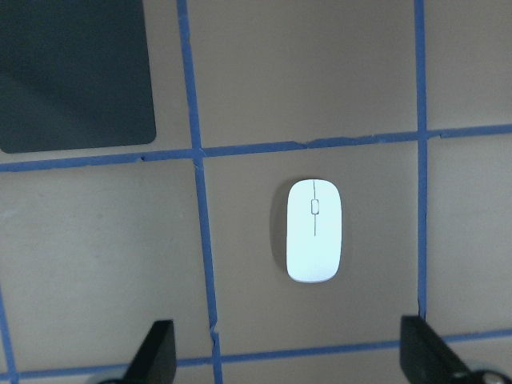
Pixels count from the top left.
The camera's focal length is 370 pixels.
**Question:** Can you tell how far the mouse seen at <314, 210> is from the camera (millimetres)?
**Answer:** 387 mm

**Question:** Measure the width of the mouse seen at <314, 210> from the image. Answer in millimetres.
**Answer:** 57 mm

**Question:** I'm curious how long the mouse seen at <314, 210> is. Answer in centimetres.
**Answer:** 11.4 cm

